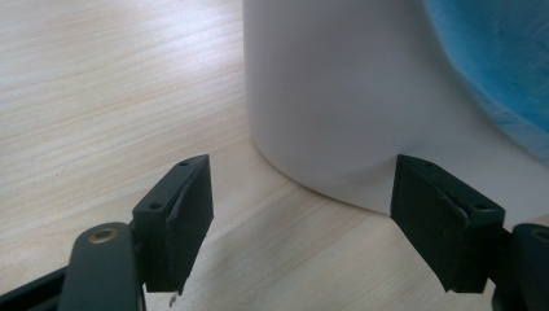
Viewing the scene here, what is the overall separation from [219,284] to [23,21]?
0.237m

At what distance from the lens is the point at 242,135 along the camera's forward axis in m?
0.172

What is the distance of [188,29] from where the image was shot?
0.220 metres

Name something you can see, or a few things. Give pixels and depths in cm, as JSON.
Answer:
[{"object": "white wall", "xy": [324, 83], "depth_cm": 8.9}]

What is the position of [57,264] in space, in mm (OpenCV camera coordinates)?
(-98, 49, 126)

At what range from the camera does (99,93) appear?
178 mm

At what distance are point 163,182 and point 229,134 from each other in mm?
92

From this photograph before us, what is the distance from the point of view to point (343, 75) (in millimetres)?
85

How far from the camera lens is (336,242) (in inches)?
5.66

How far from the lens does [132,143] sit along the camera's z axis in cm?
16.2

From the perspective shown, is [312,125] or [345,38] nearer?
[345,38]

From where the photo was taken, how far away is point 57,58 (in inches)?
7.47

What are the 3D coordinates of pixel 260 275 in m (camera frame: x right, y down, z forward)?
(-0.006, 0.056, 0.132)

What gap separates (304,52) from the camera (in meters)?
0.085

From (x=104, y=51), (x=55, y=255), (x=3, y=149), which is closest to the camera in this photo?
(x=55, y=255)

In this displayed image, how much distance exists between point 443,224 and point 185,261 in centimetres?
7.1

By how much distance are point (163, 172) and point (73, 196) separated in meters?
0.045

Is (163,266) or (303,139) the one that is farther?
(303,139)
